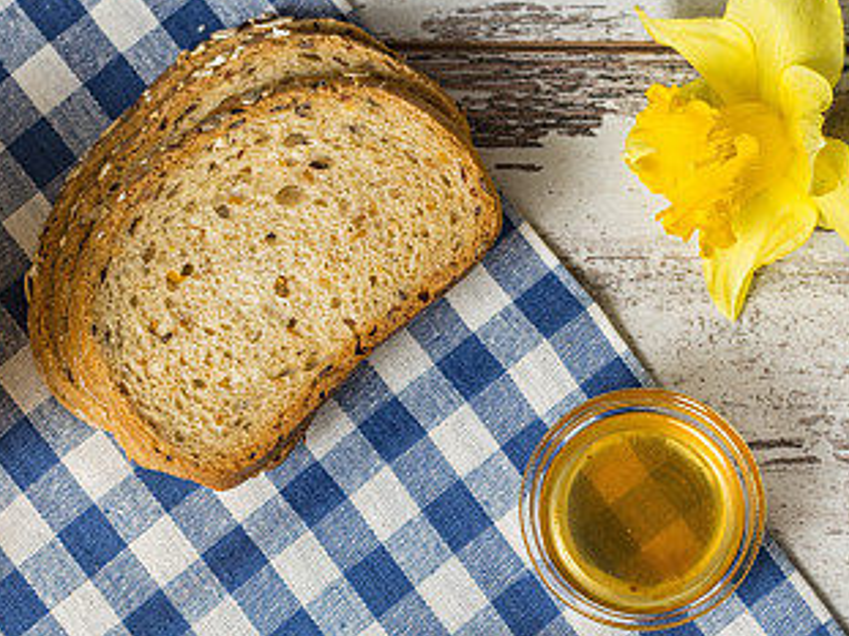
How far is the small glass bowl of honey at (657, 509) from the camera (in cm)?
86.2
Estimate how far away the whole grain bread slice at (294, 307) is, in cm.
84.1
